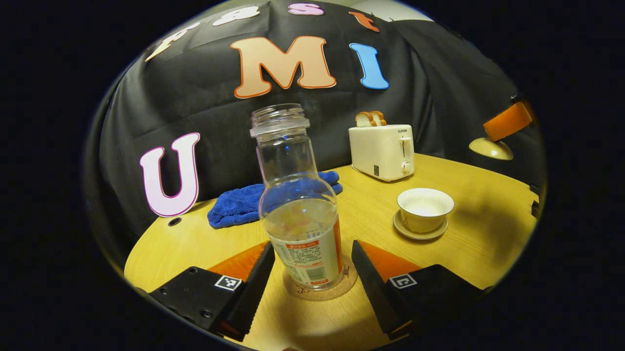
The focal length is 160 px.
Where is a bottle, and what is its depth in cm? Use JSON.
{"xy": [298, 213], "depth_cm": 9.3}
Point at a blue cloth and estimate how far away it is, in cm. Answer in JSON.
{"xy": [235, 208], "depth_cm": 31.1}
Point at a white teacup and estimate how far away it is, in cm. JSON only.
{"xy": [426, 204], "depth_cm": 20.4}
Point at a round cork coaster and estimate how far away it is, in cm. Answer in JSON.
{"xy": [302, 293], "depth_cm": 12.0}
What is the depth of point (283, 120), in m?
0.081
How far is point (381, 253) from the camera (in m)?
0.106
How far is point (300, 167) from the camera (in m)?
0.093
